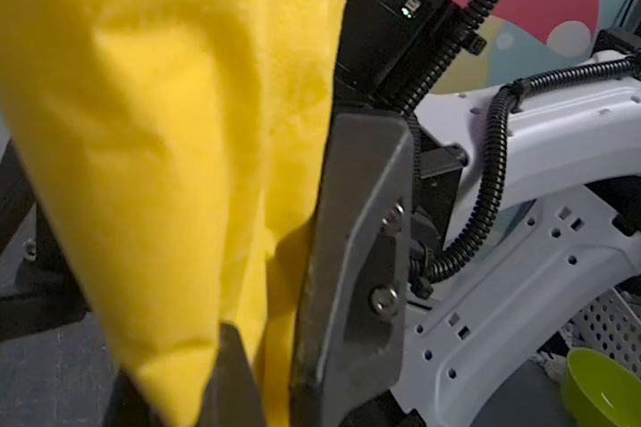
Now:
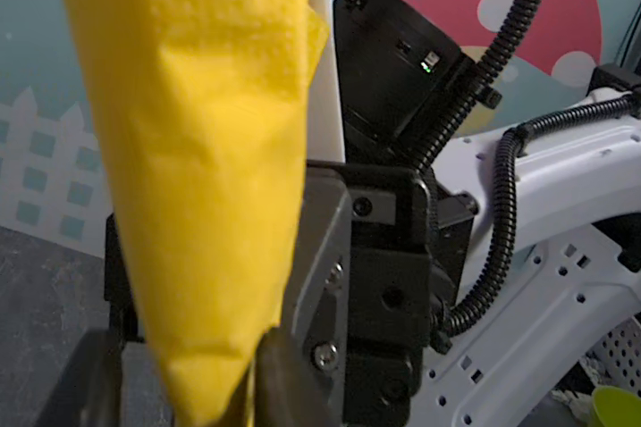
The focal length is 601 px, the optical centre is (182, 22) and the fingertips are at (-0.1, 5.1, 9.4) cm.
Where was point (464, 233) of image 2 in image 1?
[451, 183]
